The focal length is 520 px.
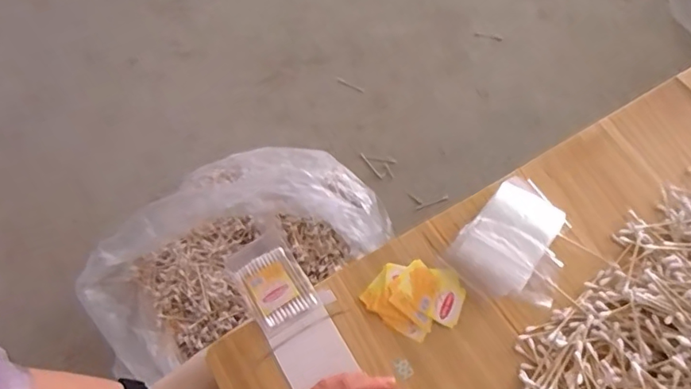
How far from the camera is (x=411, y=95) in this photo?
1.217 m

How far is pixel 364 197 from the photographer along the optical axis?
939 millimetres

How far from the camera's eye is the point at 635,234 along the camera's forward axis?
0.500 m

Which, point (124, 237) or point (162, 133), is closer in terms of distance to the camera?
point (124, 237)

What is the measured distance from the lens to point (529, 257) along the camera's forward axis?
0.475 m

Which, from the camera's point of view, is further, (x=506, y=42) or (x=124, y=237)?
(x=506, y=42)

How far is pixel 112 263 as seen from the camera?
2.912 feet

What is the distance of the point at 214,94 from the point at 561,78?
824 mm

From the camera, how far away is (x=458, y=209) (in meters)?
0.536

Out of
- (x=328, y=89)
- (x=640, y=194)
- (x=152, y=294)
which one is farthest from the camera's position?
(x=328, y=89)

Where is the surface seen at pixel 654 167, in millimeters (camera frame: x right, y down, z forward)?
(327, -28, 546)

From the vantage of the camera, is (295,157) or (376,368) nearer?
(376,368)

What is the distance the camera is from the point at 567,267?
49.6 centimetres

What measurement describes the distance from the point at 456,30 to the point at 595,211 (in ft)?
2.824

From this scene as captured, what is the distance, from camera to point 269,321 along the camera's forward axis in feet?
1.587

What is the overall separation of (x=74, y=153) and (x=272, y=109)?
1.631 ft

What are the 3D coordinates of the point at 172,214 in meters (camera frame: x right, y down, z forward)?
(-0.297, 0.035, 0.889)

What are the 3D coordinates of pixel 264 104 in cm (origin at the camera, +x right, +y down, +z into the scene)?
(-19.4, -21.5, 123.2)

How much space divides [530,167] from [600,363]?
0.669ft

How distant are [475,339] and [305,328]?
0.519ft

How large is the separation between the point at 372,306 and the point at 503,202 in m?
0.160

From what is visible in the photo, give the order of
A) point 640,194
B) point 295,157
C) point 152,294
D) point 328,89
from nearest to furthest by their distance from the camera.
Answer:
point 640,194 < point 152,294 < point 295,157 < point 328,89

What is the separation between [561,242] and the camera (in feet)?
1.654
